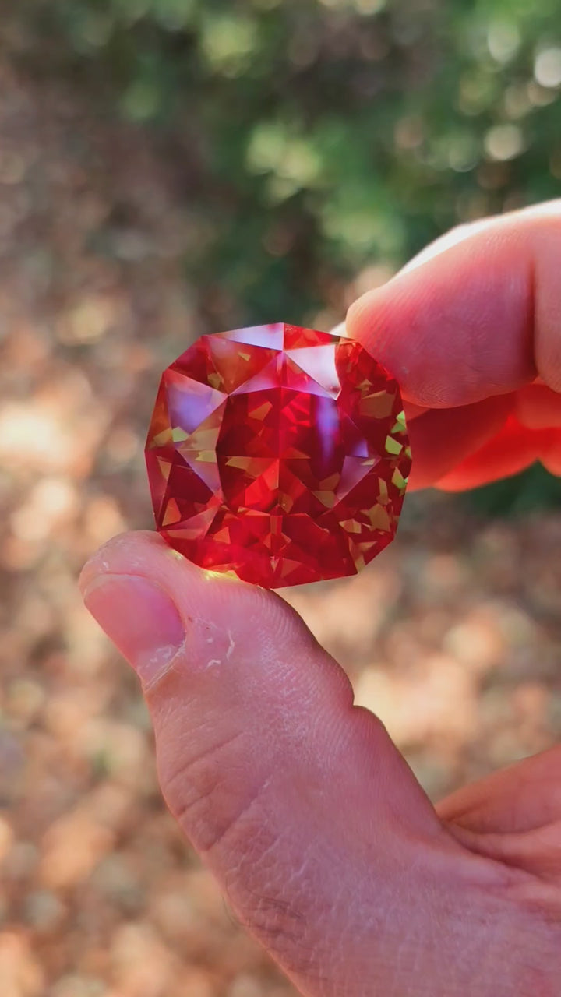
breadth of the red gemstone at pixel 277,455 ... 31 millimetres
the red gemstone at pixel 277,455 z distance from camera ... 149 millimetres
